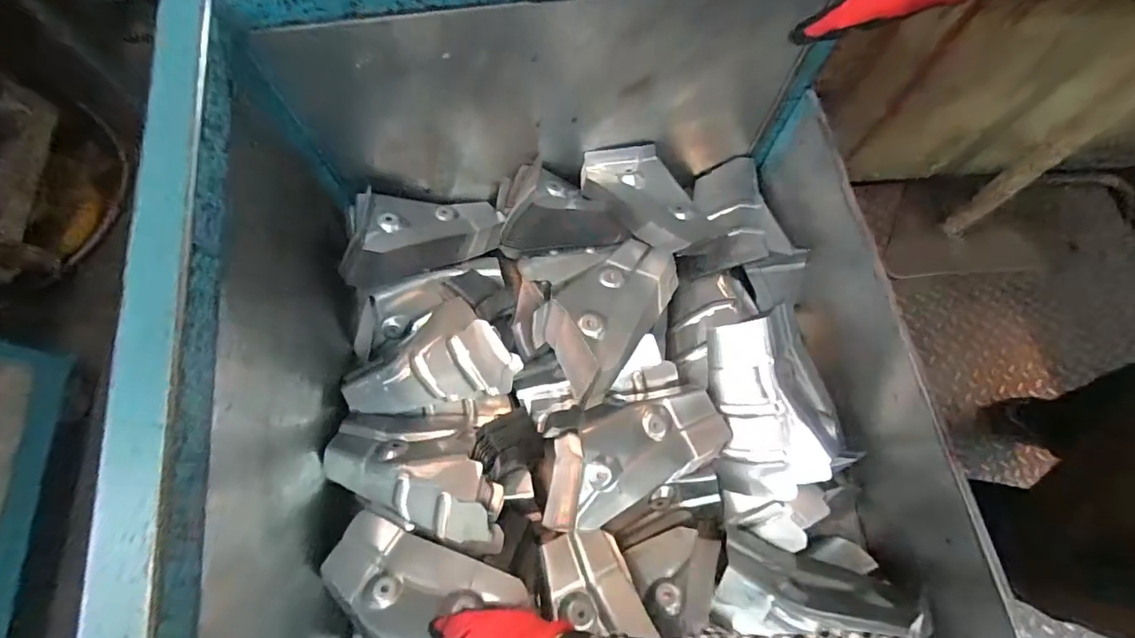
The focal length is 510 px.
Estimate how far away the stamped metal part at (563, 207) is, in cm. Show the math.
Edges: (500, 232), (628, 232)
Physical size ≈ 16.7 cm
Size in pixels = 628 - 500 = 128 px
Distance = focal length * physical size / size in pixels = 510 * 16.7 / 128 = 66.5 cm
